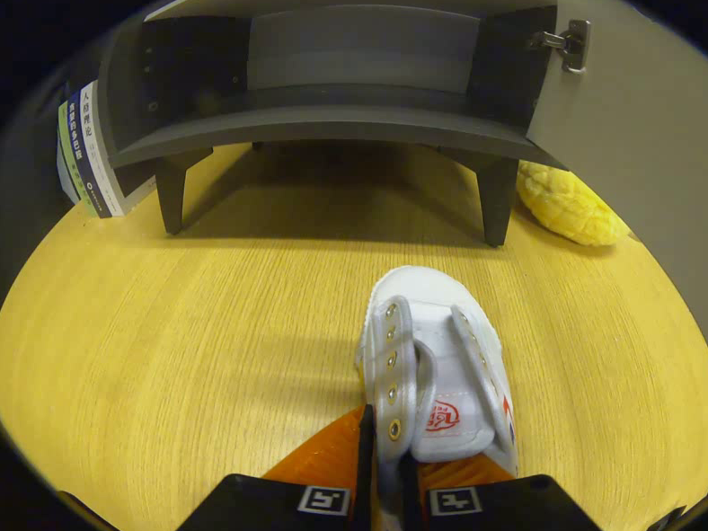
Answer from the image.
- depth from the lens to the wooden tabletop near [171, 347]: 7 inches
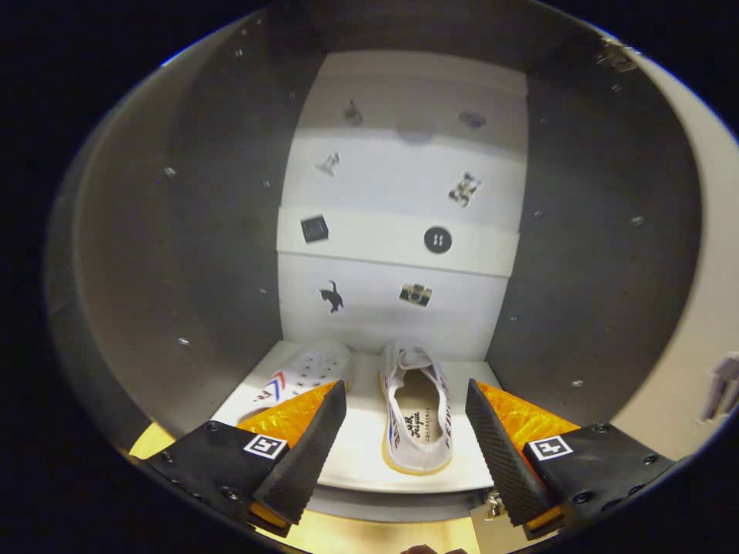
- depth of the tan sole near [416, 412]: 9 inches
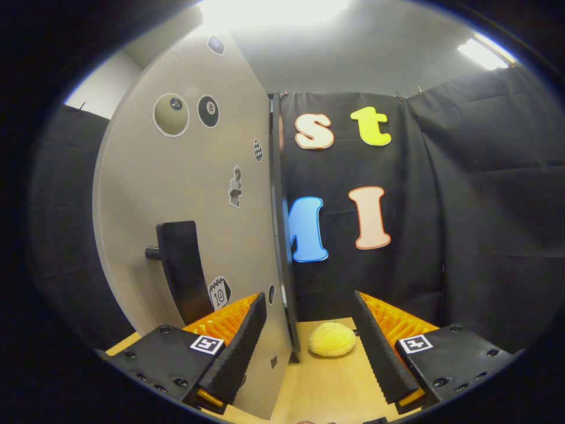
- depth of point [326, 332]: 17 inches
